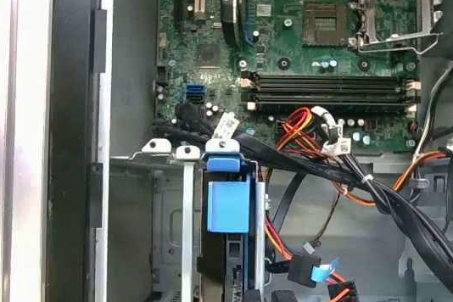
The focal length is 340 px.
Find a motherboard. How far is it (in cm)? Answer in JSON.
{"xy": [256, 46], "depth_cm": 31.6}
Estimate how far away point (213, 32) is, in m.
0.32
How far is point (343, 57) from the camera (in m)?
0.32
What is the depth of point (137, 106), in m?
0.26
